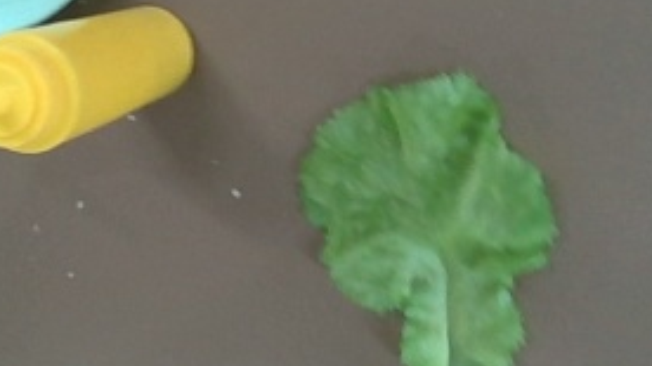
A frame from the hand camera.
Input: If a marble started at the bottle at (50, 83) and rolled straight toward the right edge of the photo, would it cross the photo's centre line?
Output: yes
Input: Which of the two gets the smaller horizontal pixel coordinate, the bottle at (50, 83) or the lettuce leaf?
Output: the bottle
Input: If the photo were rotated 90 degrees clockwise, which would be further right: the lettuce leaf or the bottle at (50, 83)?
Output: the bottle
